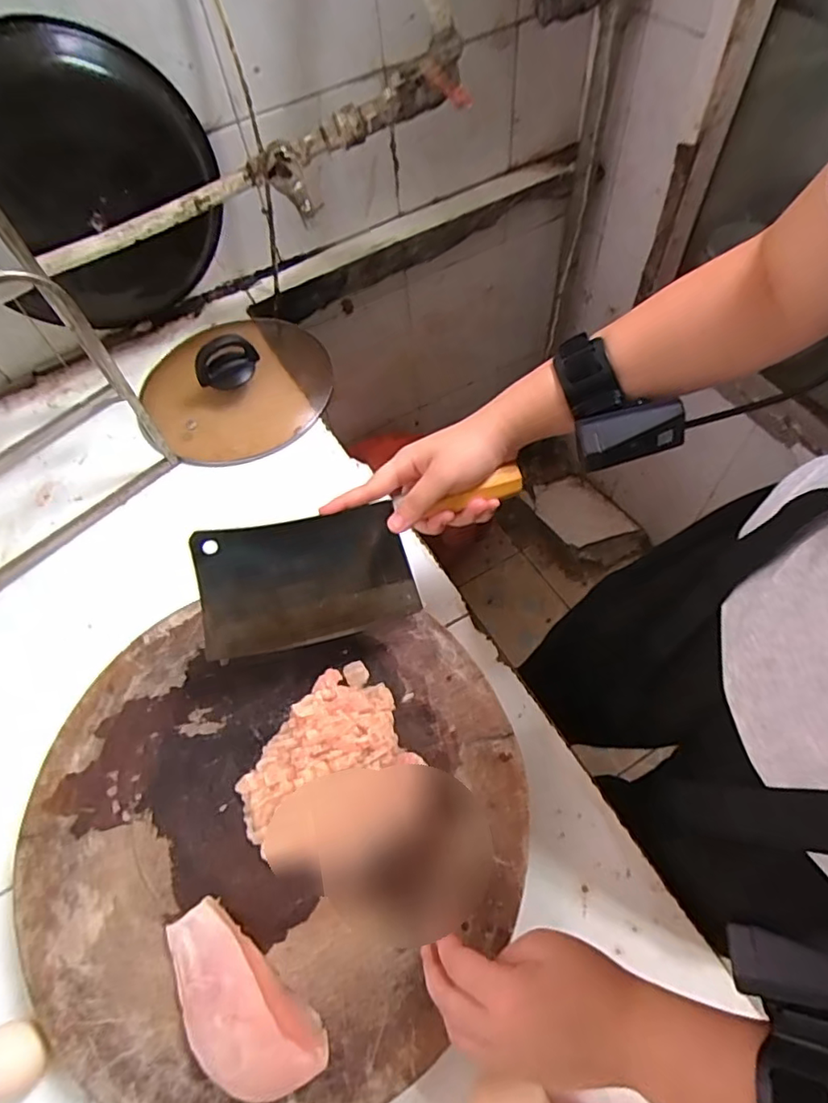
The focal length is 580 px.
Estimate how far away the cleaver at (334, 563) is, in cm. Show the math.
Edges: (190, 555), (522, 486)
True size ≈ 27.4 cm
Size in pixels = √((522 - 190)² + (555 - 486)²) = 339 px
Depth = focal length · true size / size in pixels = 580 · 27.4 / 339 = 46.9 cm
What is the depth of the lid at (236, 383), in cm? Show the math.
Edges: (140, 391), (333, 391)
True size ≈ 23.9 cm
Size in pixels = 333 - 140 = 193 px
Depth = focal length · true size / size in pixels = 580 · 23.9 / 193 = 71.8 cm
